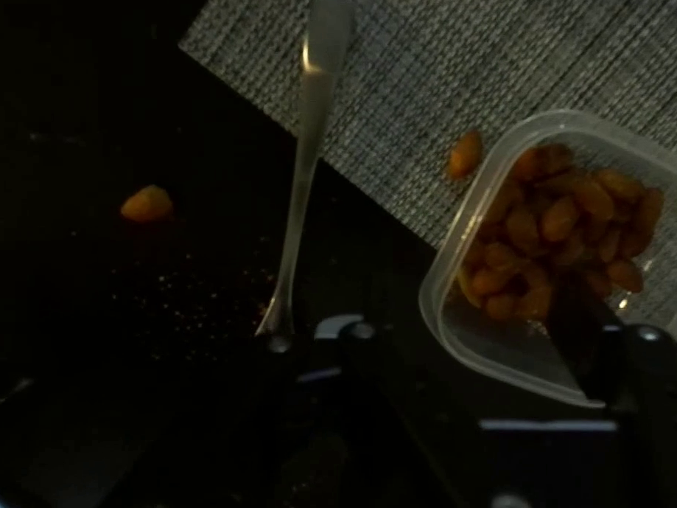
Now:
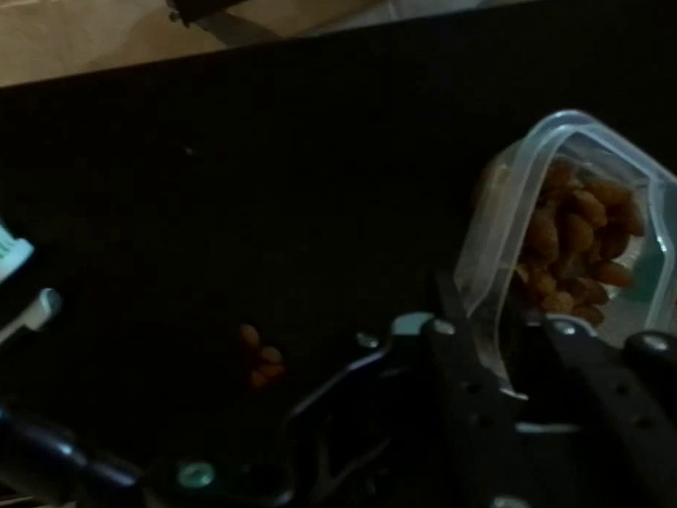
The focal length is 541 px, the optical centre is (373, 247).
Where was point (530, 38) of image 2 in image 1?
out of view
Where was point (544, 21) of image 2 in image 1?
out of view
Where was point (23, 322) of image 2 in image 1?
out of view
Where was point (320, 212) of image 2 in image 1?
out of view
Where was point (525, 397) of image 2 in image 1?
on the gripper
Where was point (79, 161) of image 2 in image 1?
out of view
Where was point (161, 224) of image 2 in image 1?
out of view
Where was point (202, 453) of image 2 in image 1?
on the gripper
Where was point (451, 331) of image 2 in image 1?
on the gripper
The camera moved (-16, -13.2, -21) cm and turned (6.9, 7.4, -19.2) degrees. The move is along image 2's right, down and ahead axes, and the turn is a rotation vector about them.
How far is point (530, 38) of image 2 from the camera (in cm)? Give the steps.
In image 1: out of view, so can't triangulate
Depth by eye ~ 33.8 cm
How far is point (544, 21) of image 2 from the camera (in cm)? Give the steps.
In image 1: out of view, so can't triangulate
Depth by eye ~ 33.7 cm
